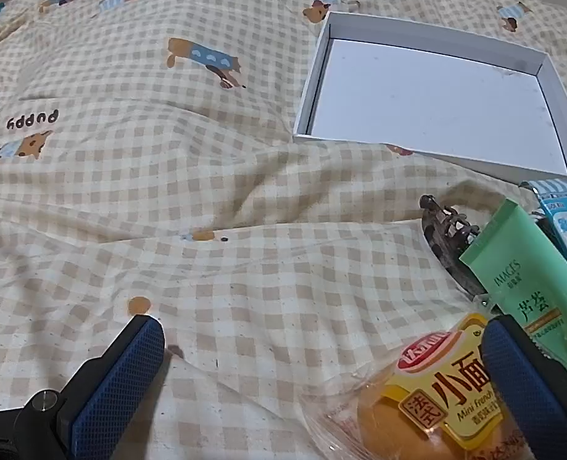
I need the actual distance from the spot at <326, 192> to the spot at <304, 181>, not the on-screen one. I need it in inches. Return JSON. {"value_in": 0.6}
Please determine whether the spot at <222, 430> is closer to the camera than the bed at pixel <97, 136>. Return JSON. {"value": true}
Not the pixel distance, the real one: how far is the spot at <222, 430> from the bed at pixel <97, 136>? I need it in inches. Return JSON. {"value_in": 8.4}
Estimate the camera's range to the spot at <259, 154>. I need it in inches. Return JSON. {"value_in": 9.0}
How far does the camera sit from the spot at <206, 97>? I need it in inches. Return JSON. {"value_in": 11.3}
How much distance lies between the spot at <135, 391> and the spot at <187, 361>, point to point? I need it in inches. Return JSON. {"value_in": 1.1}
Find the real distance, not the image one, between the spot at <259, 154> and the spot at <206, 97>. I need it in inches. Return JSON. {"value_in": 3.8}
